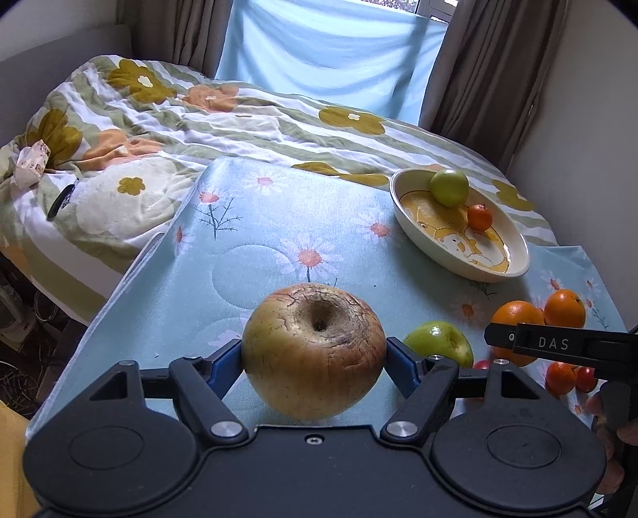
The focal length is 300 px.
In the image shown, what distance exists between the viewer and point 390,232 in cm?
32.2

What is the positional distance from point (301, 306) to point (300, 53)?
1.622 meters

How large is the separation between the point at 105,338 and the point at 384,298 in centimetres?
21.9

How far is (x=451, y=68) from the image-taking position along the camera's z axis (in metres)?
1.083

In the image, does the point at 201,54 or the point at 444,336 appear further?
the point at 201,54

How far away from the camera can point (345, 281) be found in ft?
0.856

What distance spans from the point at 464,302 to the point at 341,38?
5.047 ft

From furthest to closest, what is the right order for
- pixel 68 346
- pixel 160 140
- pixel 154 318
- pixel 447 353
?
pixel 160 140 > pixel 68 346 > pixel 154 318 > pixel 447 353

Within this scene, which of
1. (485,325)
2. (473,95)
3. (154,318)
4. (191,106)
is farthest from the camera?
(473,95)

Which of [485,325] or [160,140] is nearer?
[485,325]

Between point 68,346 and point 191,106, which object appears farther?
point 191,106

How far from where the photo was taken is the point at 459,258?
0.257 metres

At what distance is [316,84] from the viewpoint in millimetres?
1352

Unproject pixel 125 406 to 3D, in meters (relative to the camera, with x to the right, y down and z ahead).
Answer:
(-0.050, 0.034, 0.062)

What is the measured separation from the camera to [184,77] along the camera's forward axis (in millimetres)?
1077

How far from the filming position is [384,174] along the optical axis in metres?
0.823

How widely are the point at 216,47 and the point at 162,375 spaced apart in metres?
1.714

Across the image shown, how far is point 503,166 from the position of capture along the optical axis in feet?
4.249

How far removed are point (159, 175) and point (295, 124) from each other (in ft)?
1.685

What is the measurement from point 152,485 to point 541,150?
1621mm

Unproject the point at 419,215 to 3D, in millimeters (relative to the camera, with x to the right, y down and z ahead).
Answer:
(131, -76, 347)

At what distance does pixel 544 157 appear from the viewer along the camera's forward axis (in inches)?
39.54

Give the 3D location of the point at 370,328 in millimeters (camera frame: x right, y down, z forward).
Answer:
(25, 23, 131)
